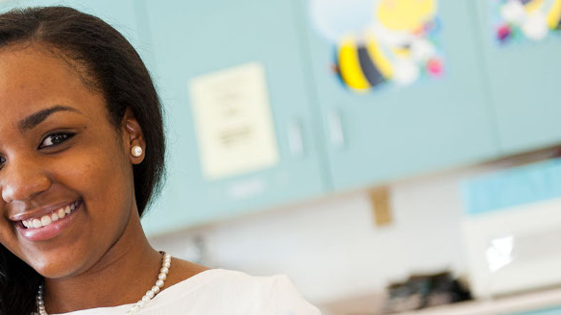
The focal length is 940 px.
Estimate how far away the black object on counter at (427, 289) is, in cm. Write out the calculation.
Edge pixels: (383, 309), (471, 293)
Physical size ≈ 23.6 cm
Size in pixels = sqrt((471 - 383)^2 + (309 - 293)^2) = 89 px
Depth = focal length * physical size / size in pixels = 940 * 23.6 / 89 = 249.3 cm
